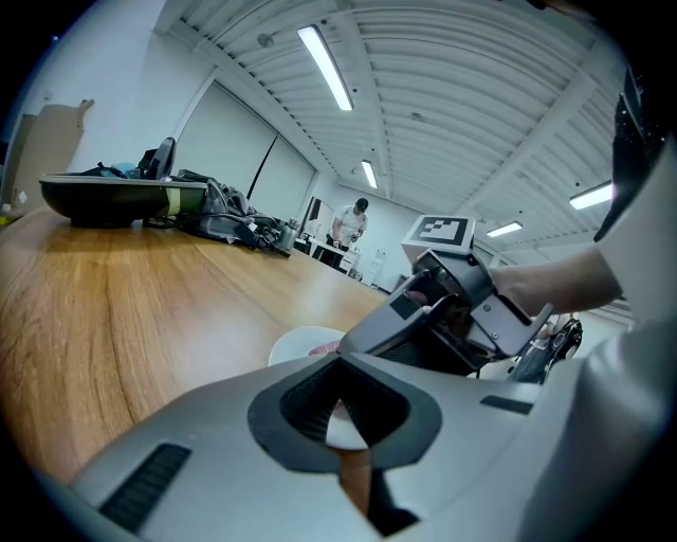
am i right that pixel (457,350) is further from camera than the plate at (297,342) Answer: No
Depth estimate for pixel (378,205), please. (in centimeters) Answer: 453
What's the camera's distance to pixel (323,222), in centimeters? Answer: 452
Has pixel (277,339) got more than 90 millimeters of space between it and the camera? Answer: Yes
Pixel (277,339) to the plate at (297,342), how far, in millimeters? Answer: 25
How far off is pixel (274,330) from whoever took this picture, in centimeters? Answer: 19
